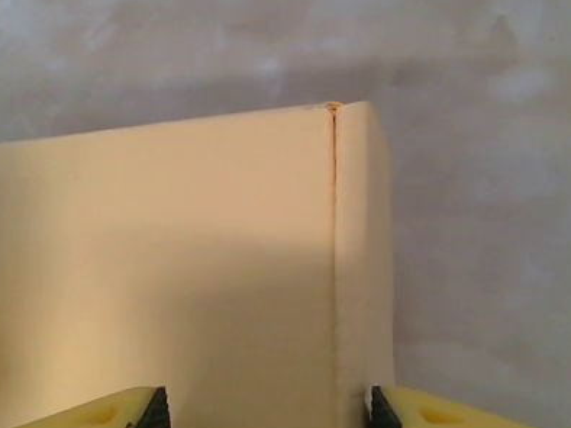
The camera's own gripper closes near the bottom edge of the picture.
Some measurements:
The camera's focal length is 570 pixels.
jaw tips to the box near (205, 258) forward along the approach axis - 1.9 cm
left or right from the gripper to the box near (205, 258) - Left
